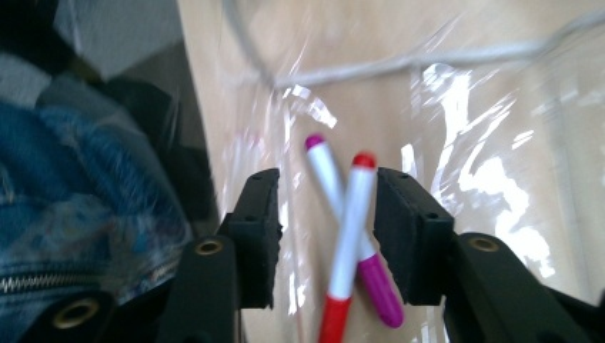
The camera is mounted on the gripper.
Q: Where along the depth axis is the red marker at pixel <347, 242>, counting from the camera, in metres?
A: 0.194 m
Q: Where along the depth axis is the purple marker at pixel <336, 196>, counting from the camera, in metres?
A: 0.206 m
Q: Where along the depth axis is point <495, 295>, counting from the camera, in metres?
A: 0.054 m
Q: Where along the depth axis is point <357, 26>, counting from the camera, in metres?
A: 0.231 m
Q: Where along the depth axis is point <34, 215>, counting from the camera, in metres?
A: 0.193 m
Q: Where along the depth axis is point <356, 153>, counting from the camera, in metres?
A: 0.220 m
